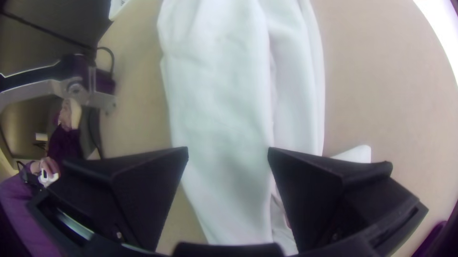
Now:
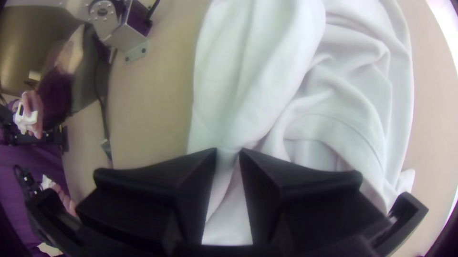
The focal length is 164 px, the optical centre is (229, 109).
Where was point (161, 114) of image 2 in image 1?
[133, 148]
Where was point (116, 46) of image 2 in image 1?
[96, 106]
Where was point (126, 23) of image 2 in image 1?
[95, 90]
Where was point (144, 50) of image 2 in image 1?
[114, 104]
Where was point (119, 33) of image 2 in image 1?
[93, 97]
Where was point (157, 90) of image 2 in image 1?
[127, 132]
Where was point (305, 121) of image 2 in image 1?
[194, 134]
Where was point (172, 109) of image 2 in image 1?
[138, 143]
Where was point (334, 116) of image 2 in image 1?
[212, 125]
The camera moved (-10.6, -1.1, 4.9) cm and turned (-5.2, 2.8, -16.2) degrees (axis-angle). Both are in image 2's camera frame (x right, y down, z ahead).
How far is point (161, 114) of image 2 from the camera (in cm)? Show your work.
Same point in image 1: (133, 148)
Lens distortion: too large to triangulate
Estimated depth: about 19.5 cm
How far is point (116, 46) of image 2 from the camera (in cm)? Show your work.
Same point in image 1: (96, 106)
Lens distortion: too large to triangulate
Estimated depth: about 20.3 cm
